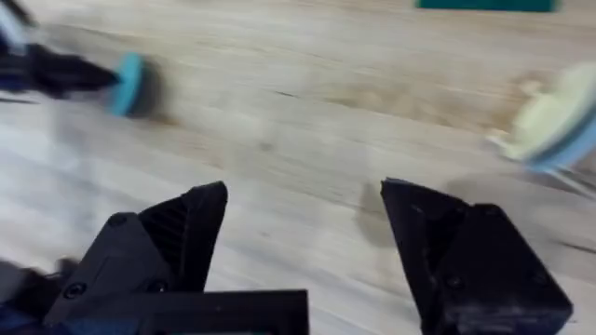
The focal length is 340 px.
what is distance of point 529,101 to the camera Somewhere near 40.8 cm.
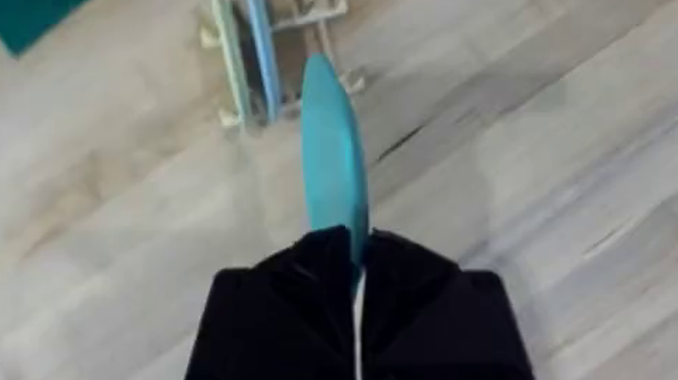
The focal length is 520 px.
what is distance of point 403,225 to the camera Somewhere near 45.2 cm.
